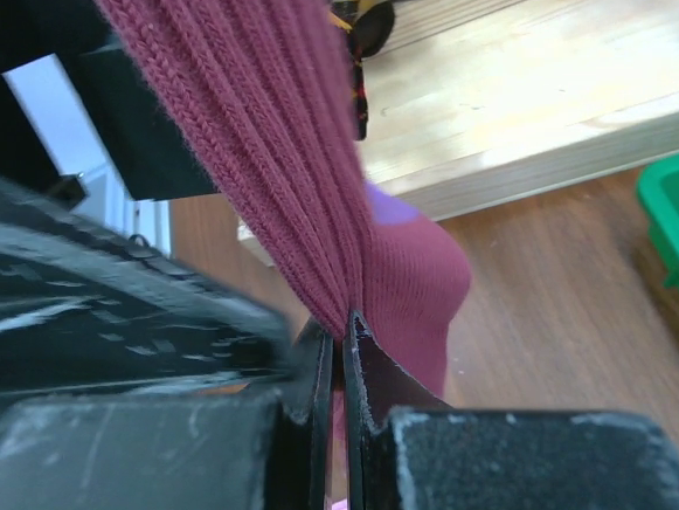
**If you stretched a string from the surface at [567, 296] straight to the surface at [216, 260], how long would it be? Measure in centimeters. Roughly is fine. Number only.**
32

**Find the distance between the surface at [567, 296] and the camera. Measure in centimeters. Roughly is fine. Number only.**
32

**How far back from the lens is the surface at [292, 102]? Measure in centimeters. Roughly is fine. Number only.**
9

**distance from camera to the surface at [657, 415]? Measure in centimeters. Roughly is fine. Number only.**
27

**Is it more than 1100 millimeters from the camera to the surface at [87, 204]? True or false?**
False

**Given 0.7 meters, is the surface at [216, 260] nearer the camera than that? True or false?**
True

